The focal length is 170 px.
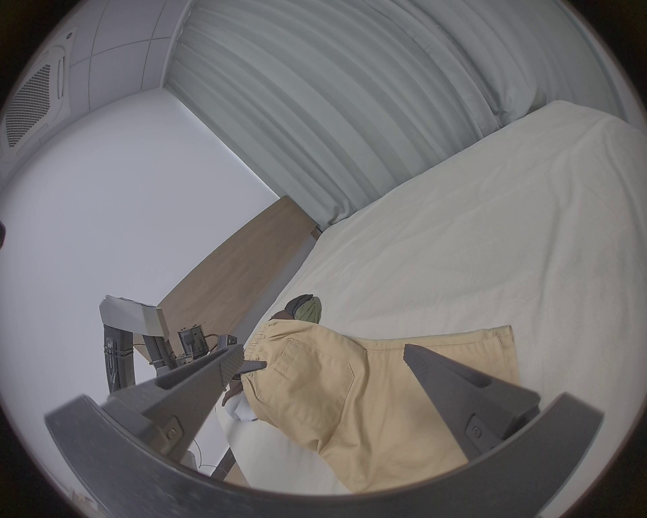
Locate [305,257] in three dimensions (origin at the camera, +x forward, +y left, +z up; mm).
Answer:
(1372, 135, 17)

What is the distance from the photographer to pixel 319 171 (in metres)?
1.234

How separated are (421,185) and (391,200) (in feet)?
0.622

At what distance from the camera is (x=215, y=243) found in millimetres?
1041

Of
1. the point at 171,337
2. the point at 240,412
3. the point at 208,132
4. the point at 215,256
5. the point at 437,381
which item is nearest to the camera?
the point at 437,381

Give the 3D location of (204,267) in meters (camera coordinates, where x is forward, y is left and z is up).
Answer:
(0.906, 0.697, -0.045)

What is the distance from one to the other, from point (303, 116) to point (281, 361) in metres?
1.343

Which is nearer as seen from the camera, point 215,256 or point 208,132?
point 215,256

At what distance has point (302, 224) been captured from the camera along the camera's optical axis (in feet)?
4.801

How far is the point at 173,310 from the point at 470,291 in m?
1.176

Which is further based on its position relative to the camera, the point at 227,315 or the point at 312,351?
the point at 227,315

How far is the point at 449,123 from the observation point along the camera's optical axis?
2.238 ft

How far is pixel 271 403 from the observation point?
0.216 m

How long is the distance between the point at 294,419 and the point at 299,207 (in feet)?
4.860

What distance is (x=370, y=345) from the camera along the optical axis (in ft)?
1.069

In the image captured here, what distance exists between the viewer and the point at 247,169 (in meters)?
1.387

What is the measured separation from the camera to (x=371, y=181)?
43.60 inches

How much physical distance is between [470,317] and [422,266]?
18.6 centimetres

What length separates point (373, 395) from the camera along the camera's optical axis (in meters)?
0.229

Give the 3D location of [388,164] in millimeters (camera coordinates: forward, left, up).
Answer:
(1003, -420, 612)

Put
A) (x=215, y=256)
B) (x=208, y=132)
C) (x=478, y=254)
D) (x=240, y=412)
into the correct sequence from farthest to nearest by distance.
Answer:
1. (x=208, y=132)
2. (x=215, y=256)
3. (x=240, y=412)
4. (x=478, y=254)

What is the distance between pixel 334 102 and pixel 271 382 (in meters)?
1.317

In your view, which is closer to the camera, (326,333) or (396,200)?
(326,333)
